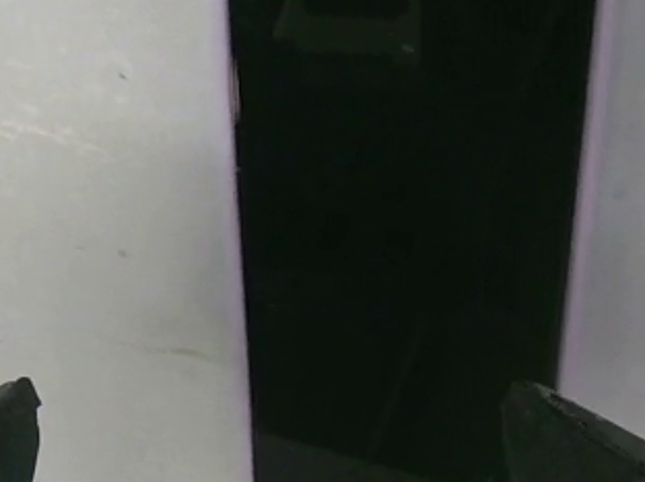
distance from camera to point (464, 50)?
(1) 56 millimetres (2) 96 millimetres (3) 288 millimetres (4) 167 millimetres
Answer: (4)
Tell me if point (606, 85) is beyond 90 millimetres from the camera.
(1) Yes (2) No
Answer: (1)
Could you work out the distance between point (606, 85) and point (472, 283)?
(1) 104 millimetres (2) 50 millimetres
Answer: (2)
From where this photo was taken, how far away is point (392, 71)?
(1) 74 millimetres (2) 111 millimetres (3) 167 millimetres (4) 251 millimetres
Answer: (3)
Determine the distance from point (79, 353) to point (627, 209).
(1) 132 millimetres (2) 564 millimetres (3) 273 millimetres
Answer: (1)
